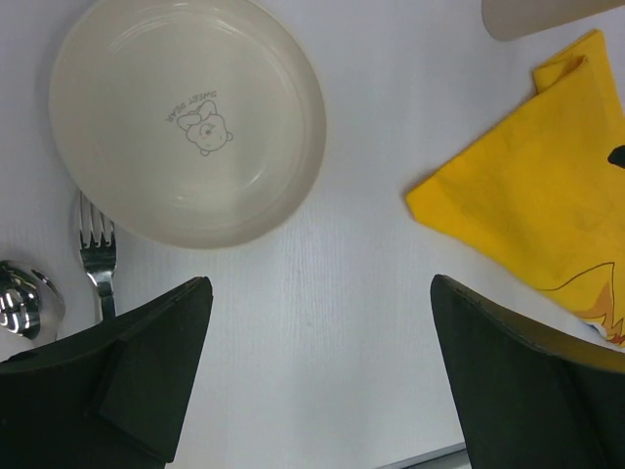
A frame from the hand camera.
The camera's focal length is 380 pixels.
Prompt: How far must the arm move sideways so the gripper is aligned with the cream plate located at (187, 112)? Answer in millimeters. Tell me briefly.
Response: 105 millimetres to the left, approximately.

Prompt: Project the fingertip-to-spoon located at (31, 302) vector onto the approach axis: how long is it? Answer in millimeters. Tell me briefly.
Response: Approximately 44 millimetres.

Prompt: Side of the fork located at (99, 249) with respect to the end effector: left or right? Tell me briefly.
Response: My answer: left.

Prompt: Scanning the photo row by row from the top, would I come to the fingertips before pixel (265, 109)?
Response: No.

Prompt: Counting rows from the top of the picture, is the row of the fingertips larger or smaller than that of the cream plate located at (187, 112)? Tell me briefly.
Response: The row number is larger for the fingertips.

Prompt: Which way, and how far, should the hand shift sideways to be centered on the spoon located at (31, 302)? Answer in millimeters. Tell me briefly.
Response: Probably 191 millimetres to the left.

